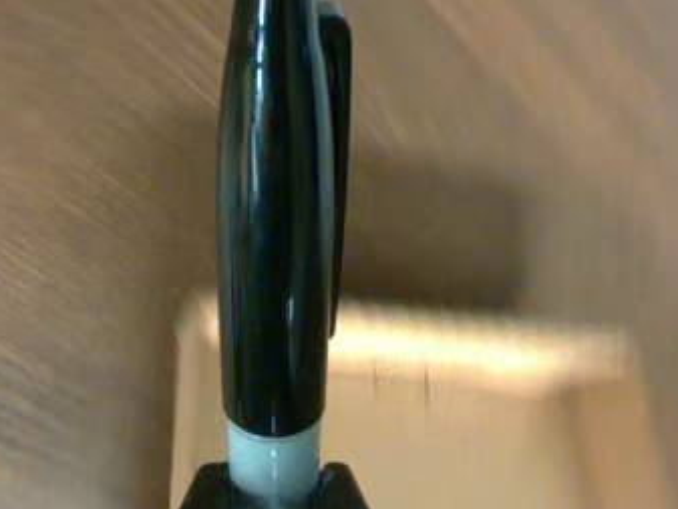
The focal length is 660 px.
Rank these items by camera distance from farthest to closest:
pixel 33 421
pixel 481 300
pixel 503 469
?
1. pixel 481 300
2. pixel 503 469
3. pixel 33 421

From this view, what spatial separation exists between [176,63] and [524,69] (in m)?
0.177

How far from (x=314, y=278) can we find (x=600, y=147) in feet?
1.082

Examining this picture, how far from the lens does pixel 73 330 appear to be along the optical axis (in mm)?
271

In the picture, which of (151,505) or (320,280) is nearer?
(320,280)

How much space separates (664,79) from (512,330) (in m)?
0.165

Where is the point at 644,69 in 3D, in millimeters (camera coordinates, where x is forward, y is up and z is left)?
(373, 101, -166)

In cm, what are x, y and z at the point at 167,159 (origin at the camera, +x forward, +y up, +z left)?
(27.8, 4.1, 7.5)

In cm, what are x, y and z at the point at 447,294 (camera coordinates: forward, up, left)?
(34.1, -2.1, -5.4)

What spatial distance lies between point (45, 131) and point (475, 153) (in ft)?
0.671

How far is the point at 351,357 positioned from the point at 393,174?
0.094 metres

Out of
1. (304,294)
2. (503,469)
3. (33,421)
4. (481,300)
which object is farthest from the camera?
(481,300)

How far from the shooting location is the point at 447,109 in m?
0.329

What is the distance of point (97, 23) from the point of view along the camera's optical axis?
26.1 cm

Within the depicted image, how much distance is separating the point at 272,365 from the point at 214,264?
220 millimetres

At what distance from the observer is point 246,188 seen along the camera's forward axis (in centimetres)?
7.3

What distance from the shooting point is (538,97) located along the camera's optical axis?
1.142 ft

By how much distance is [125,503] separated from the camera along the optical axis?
0.287 metres

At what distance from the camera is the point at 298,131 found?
72 millimetres

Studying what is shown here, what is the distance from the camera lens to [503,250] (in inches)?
13.81

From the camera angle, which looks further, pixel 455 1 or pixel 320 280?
pixel 455 1

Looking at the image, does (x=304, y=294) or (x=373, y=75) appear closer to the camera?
(x=304, y=294)

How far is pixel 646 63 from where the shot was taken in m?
0.373
